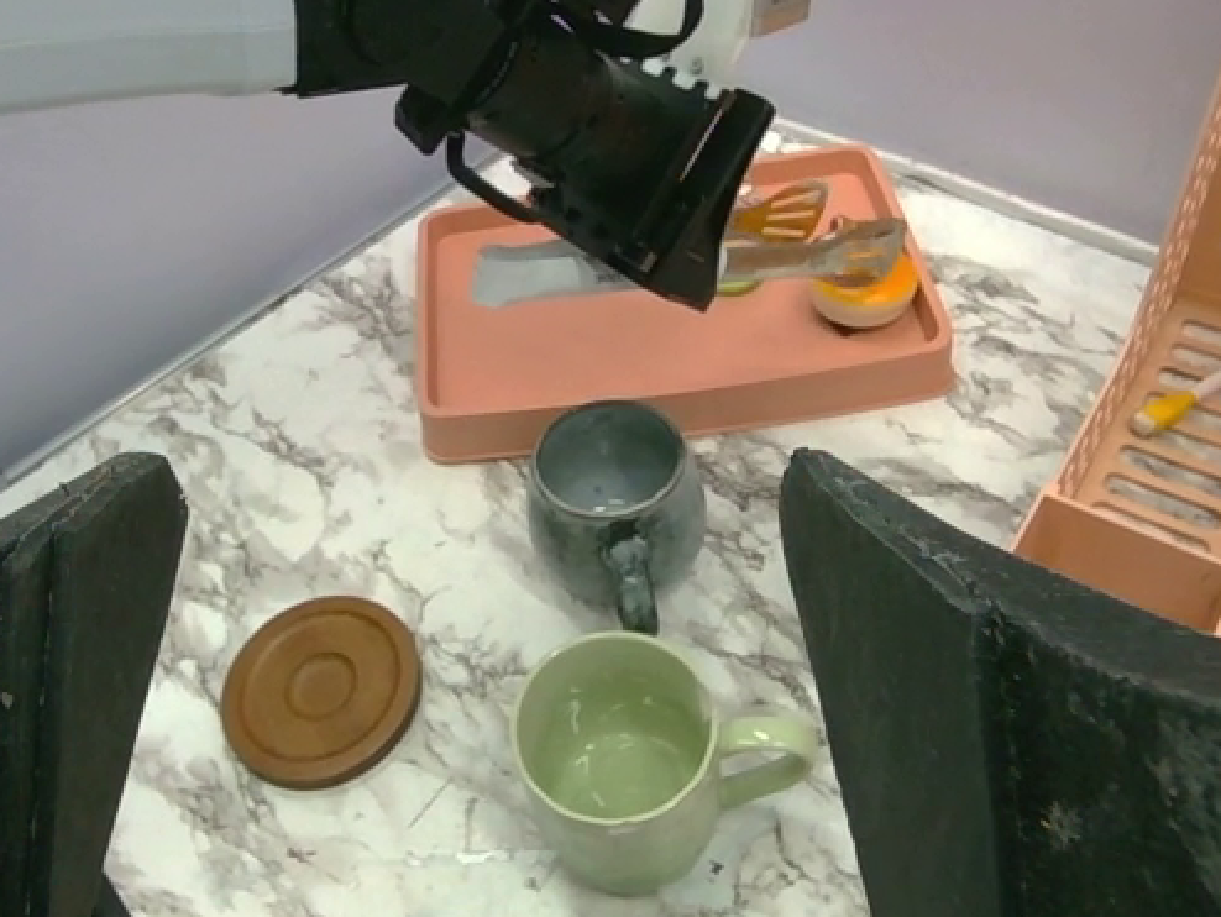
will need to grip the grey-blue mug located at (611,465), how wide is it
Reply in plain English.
I'd estimate 97 mm.
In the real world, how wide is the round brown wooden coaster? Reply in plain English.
Just about 107 mm.
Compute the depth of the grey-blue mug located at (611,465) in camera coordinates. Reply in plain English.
Approximately 570 mm.
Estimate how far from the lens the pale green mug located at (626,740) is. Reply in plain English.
Around 511 mm.
